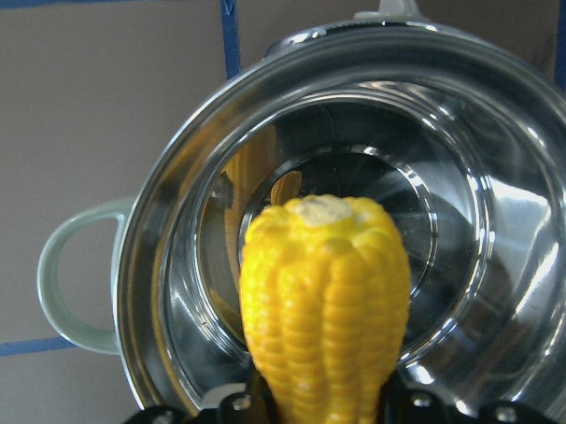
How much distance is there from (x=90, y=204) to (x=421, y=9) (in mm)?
270

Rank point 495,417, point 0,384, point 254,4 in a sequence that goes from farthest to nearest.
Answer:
point 0,384
point 254,4
point 495,417

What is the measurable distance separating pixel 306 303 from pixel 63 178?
0.834ft

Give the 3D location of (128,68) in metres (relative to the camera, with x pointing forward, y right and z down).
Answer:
(0.288, -0.103, -0.096)

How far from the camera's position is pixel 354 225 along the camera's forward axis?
11.6cm

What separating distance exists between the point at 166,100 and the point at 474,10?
224 millimetres

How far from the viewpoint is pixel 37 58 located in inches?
11.08

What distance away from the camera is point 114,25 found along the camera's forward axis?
0.923 ft

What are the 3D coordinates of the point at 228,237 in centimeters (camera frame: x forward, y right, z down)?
(27.8, -3.5, 1.6)

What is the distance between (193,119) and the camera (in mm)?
169

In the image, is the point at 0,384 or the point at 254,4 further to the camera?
the point at 0,384

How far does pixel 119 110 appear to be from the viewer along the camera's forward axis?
0.965 ft

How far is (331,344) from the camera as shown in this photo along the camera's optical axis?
0.11 meters

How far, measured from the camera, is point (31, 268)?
314 mm

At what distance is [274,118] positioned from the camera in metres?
0.19

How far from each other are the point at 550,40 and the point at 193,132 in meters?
0.28

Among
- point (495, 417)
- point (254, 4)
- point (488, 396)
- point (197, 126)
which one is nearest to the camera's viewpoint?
point (495, 417)

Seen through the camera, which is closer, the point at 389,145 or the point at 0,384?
the point at 389,145

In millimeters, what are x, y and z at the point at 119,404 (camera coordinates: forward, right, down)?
(346, -131, 154)

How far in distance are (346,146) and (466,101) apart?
8.6 centimetres

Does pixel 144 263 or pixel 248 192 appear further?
pixel 248 192

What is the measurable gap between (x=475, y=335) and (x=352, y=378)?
19.1 cm

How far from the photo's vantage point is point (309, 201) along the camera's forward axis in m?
0.12
